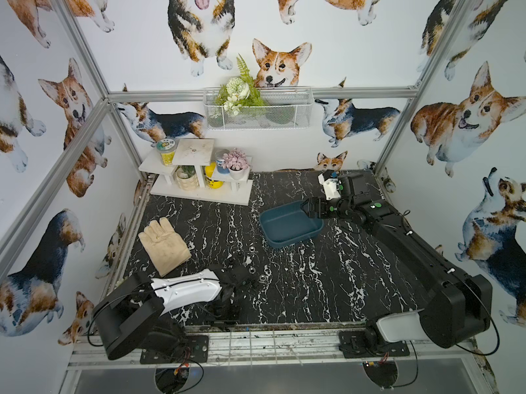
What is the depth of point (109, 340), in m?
0.422
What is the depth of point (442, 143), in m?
0.869
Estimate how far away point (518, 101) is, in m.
0.622
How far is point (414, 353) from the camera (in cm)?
73.4
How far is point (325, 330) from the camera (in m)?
0.789
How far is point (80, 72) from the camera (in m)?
0.817
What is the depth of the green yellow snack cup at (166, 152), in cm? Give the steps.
Edges: (166, 138), (166, 166)
Physical span ≈ 11.8 cm
Apparent span = 166 − 138 = 28 px
Focal length ≈ 250 px
Distance from the camera = focal length × physical span / apparent span = 250 × 11.8 / 28 = 105.4 cm
